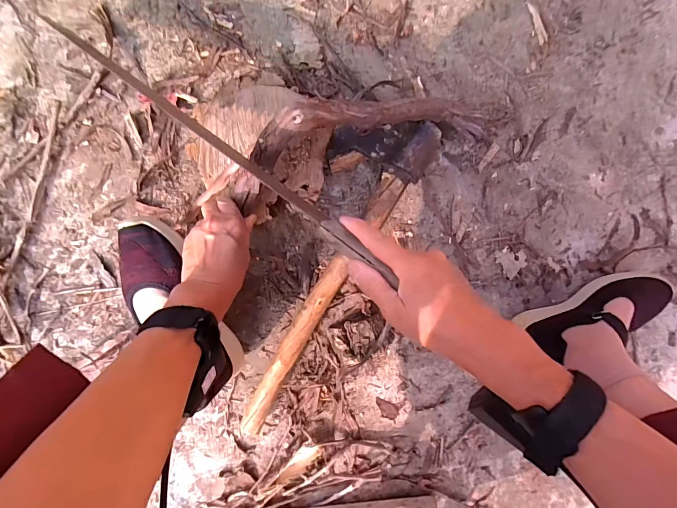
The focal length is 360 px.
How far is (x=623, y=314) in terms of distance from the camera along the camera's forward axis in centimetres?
50.5

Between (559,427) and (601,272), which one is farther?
(601,272)

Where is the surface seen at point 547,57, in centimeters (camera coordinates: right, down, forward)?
(31.3, -29.5, 54.1)

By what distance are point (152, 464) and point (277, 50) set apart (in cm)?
50.7

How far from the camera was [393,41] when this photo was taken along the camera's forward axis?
51.9 centimetres

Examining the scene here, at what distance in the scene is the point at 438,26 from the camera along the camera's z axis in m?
0.526

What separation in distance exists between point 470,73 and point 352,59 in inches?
6.95

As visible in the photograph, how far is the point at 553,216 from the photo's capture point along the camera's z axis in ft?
1.828

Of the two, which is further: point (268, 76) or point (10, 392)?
point (268, 76)

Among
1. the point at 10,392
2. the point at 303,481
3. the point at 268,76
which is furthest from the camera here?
the point at 303,481

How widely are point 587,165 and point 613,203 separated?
0.074 meters

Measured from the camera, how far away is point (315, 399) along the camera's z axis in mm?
542

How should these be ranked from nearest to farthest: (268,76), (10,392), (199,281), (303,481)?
(10,392) → (199,281) → (268,76) → (303,481)

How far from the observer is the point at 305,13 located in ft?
1.663

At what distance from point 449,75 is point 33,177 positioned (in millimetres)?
599

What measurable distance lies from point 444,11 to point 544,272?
1.366ft

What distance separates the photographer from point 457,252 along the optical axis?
0.546 meters

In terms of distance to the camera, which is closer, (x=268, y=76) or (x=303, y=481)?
(x=268, y=76)

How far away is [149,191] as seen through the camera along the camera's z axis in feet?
1.653

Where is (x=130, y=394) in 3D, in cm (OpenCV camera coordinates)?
(-12.9, 8.7, 22.3)

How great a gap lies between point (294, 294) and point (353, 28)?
39.2 cm

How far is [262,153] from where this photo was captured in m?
0.376

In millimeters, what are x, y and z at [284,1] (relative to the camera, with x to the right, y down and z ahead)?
(-76, -353, 505)
